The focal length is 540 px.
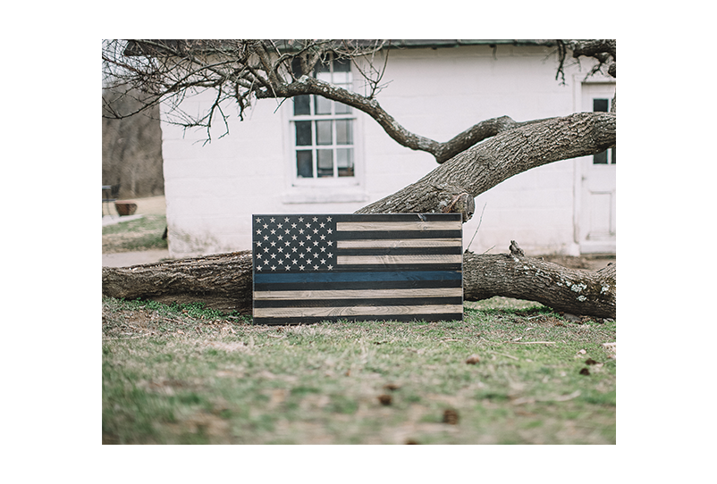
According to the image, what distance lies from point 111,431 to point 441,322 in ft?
7.63

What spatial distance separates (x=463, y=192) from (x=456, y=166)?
1.36ft

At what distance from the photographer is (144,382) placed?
9.58 ft

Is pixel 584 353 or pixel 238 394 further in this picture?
pixel 584 353

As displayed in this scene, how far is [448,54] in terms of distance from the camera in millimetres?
7406

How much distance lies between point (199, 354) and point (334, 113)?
4951 mm

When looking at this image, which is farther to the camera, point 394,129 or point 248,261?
point 394,129

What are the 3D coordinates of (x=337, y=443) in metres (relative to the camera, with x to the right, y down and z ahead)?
(-0.10, 0.95, 2.55)

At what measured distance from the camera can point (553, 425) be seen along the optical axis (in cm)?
260

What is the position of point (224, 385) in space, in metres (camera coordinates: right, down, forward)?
(-0.70, 0.76, 2.84)

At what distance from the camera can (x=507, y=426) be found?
257cm

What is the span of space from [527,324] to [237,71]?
320 centimetres

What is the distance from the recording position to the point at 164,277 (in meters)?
4.47

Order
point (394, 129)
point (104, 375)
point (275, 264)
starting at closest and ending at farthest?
point (104, 375) < point (275, 264) < point (394, 129)

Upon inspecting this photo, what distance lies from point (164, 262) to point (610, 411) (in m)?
3.62

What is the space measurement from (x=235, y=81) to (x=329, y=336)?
230 cm

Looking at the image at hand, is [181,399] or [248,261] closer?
[181,399]

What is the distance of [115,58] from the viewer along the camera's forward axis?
14.1 feet

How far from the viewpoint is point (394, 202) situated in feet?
14.5

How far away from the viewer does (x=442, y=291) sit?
404 centimetres

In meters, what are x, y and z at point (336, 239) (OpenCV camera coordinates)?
(-0.16, -0.02, 3.97)

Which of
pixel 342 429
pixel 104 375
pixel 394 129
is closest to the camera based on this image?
pixel 342 429

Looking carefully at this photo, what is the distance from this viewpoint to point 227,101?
746 centimetres
